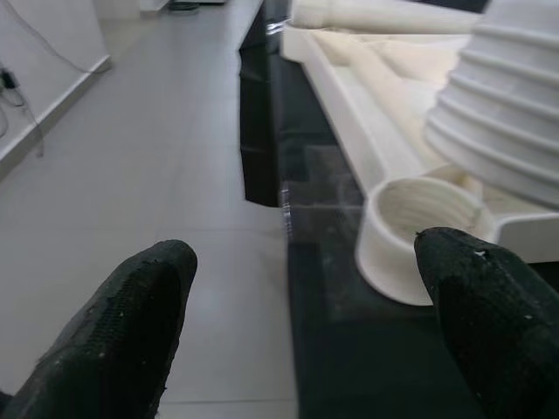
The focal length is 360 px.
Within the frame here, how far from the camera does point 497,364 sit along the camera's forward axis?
0.214ft

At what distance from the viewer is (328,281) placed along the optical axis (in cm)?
17.5

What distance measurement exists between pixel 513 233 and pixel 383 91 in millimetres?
212

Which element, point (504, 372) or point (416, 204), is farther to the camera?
point (416, 204)

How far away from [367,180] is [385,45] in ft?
0.72

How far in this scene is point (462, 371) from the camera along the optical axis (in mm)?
74

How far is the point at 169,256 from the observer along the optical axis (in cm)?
8.5

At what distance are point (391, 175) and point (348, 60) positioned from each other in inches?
8.34

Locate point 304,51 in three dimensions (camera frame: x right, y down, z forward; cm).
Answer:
(1.8, -16.3, 36.2)

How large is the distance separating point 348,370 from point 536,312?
0.312 ft

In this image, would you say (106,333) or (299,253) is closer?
(106,333)

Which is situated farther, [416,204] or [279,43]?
[279,43]

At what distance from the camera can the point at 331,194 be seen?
22.4 cm

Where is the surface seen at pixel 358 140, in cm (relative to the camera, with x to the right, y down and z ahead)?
(4.7, -4.5, 23.1)

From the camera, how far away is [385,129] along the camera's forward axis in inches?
10.61

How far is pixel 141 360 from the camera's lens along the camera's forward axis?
6.7 cm

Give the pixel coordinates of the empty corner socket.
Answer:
(419, 227)

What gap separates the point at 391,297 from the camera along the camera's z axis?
0.512 feet
